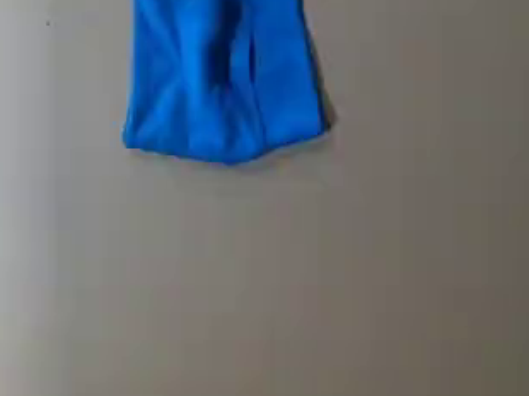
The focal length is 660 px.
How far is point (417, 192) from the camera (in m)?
0.568
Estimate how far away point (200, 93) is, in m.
0.523
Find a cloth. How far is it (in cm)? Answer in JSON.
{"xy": [226, 87], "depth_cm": 53.1}
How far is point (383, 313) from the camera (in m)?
0.596
